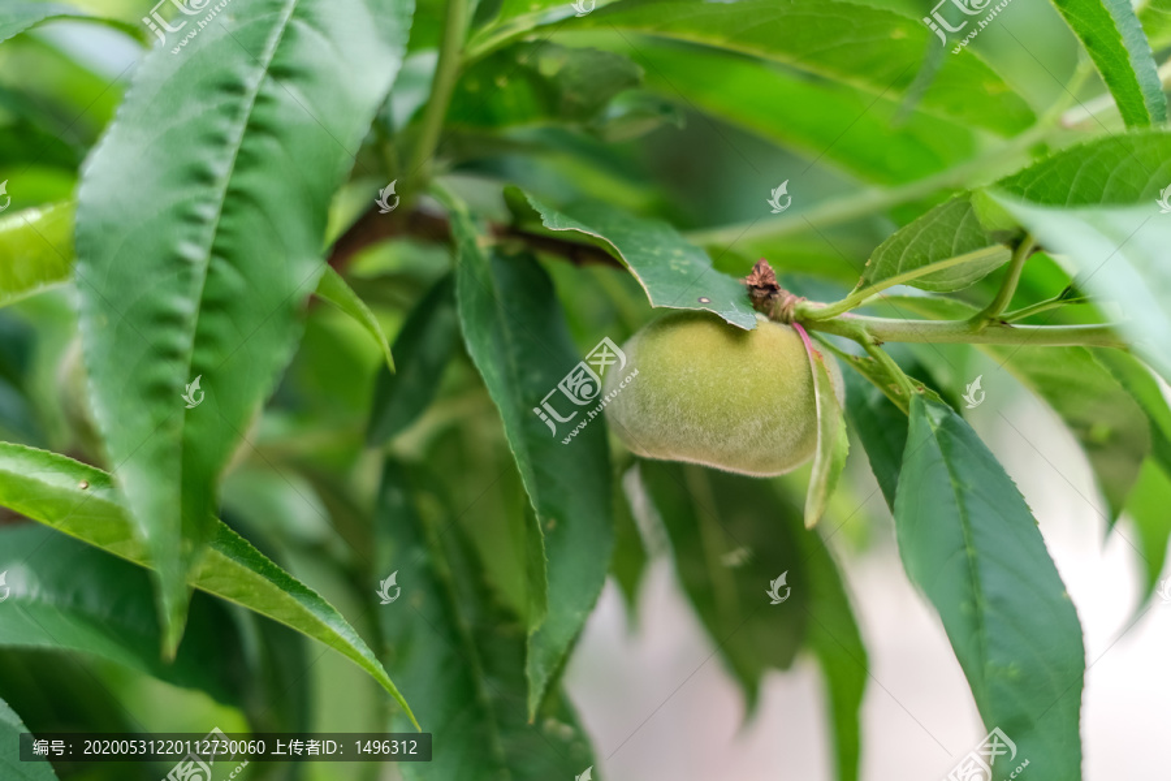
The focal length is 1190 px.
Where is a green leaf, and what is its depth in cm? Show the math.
Location: (540, 454)
Edge pixels: (454, 205), (536, 708)
Size in the image = √((536 − 454)² + (708 − 205)²) = 510 px
Actual size ≈ 9.6 cm
Depth = focal length × actual size / size in the image = 1190 × 9.6 / 510 = 22.4 cm
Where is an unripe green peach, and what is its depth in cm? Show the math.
Location: (717, 395)
Edge pixels: (605, 382), (839, 397)
Size in the image = √((839 − 605)² + (397 − 382)²) = 234 px
Actual size ≈ 3.9 cm
Depth = focal length × actual size / size in the image = 1190 × 3.9 / 234 = 19.8 cm
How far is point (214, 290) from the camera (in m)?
0.163
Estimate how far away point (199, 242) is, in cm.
16.5
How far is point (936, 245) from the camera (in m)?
0.194
